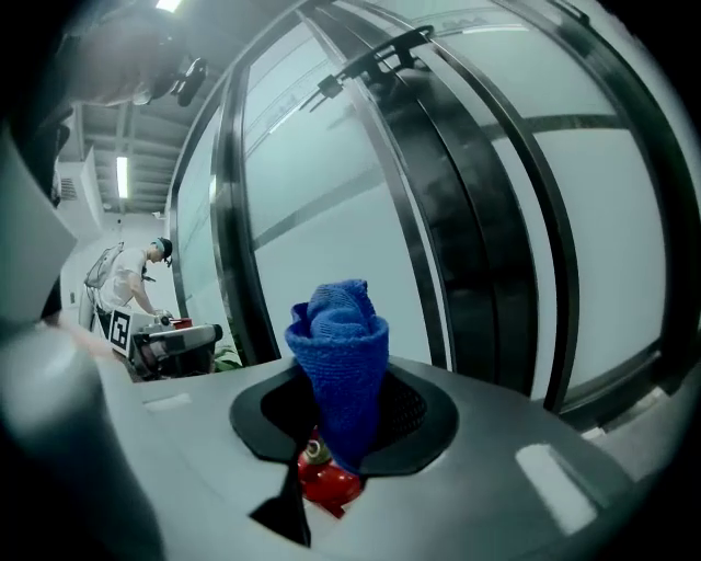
Please report the distance between the lens and the surface at (345,216). Use meters.
0.364 metres
depth of the surface at (475,185)
Use meters.
0.212 metres
How much extra depth does the surface at (310,168) have over the surface at (325,395) in meters?
0.320 metres
Estimate depth: the surface at (266,252). Use meters.
0.524 metres
